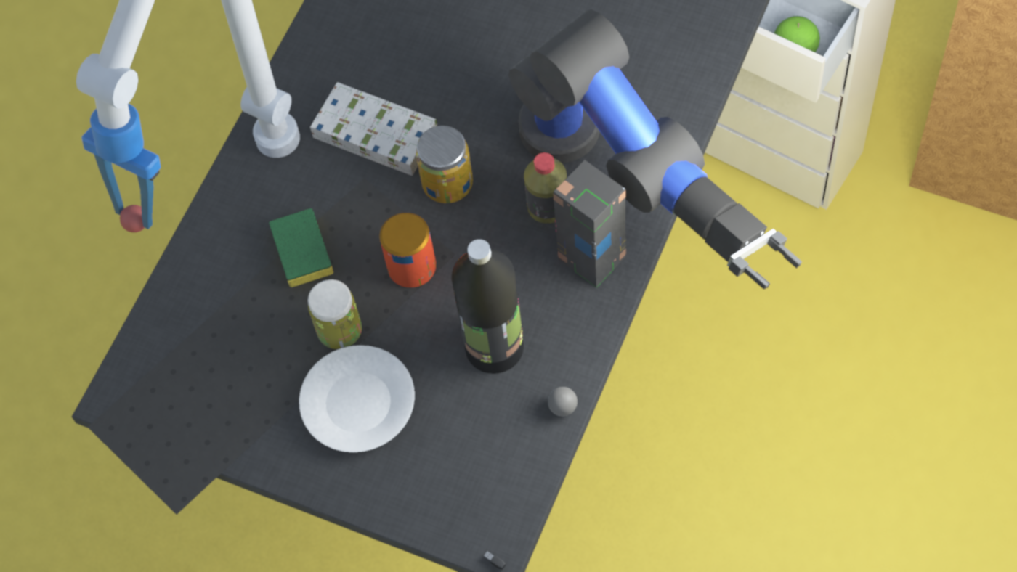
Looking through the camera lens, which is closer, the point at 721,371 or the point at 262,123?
the point at 262,123

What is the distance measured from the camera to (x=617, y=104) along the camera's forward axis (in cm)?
262.8

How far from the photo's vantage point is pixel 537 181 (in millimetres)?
2748

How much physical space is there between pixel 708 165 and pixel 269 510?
114.8 centimetres

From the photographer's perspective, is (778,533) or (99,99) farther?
(778,533)

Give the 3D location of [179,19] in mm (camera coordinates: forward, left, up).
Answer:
(4083, 729, 591)

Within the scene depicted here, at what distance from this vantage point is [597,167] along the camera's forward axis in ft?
9.438

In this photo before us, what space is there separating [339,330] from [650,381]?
1067 mm

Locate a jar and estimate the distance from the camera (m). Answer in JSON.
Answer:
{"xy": [444, 164], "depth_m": 2.765}

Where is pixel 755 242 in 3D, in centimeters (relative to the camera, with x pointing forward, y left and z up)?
(260.2, -34.9, 6.2)

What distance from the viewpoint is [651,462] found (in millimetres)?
3543

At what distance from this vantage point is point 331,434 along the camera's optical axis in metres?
2.686

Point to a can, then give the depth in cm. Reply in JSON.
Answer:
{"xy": [407, 250], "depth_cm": 270.5}

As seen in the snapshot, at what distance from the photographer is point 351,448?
105.02 inches

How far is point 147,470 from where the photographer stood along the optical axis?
2690 mm

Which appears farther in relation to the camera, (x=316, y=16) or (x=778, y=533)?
(x=778, y=533)

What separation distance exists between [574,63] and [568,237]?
0.874 ft

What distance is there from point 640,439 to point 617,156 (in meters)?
1.043

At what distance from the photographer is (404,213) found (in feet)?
8.965
